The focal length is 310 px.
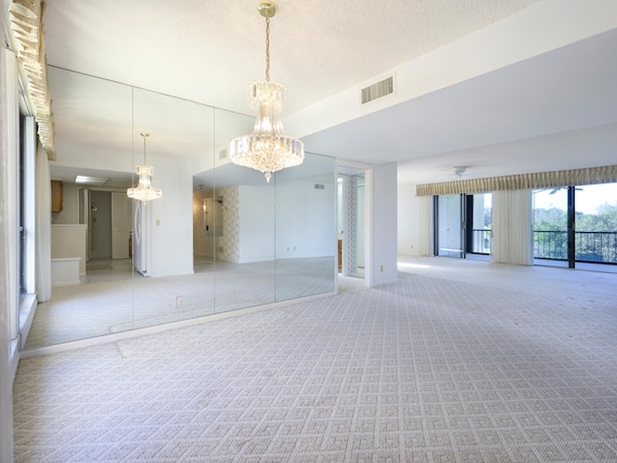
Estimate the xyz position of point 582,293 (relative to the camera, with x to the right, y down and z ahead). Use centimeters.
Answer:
(485, 110, 541)

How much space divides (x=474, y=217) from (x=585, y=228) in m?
3.18

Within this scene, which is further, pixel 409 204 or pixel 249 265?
pixel 409 204

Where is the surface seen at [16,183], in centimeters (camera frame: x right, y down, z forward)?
(-250, -41, 265)

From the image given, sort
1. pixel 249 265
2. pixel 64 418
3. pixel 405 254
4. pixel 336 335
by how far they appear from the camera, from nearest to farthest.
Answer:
pixel 64 418, pixel 336 335, pixel 249 265, pixel 405 254

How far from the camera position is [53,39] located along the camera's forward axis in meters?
2.65

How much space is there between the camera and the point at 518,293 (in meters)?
5.44

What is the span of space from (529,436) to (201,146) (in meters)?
4.22

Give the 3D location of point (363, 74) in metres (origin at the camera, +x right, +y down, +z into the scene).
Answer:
(0.59, -1.67, 3.27)

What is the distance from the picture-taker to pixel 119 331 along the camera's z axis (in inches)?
133

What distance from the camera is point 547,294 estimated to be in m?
5.33

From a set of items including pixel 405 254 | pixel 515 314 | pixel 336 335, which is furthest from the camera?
pixel 405 254

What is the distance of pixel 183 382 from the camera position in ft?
7.89

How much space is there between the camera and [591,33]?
203 centimetres

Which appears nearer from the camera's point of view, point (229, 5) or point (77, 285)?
point (229, 5)

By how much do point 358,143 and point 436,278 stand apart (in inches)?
158

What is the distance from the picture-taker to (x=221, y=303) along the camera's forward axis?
4221 mm

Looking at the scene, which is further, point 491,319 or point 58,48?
point 491,319

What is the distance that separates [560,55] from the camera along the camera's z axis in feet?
7.44

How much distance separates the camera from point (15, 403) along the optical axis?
211 cm

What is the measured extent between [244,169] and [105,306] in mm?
2507

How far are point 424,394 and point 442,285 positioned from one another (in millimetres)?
4372

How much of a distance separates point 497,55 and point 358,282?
4.85 metres
